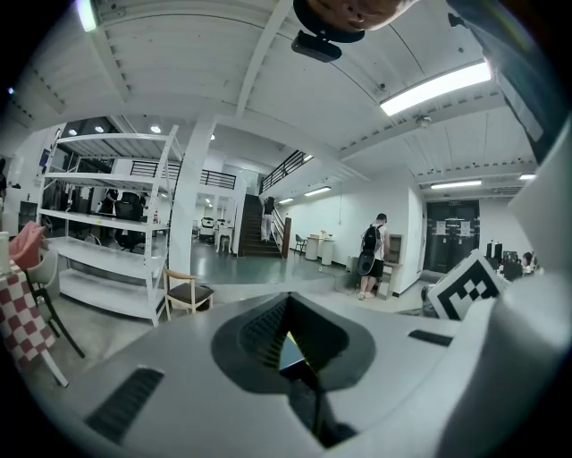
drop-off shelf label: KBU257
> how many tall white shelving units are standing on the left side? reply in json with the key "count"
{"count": 1}
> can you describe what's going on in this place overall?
it's a big indoor space with white walls, a metal ceiling and long bright lights, seen through a wide fisheye lens. there's a tall white shelving unit on the left, a staircase further back, and a person standing by the wall on the right. part of a light-colored gripper fills the bottom of the view.
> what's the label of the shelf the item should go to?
it should go to the shelf labeled KBU257.
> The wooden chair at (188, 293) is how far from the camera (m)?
Close to 1.05 metres.
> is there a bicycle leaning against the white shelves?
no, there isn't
